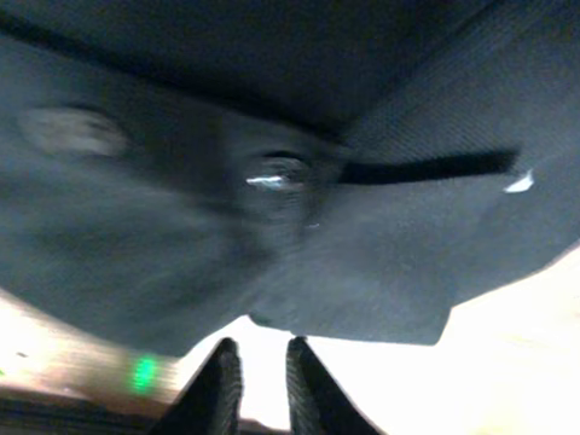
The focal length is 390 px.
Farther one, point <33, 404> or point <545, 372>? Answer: point <33, 404>
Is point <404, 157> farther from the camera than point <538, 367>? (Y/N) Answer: N
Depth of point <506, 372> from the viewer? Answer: 228 mm
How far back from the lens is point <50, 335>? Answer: 224 mm
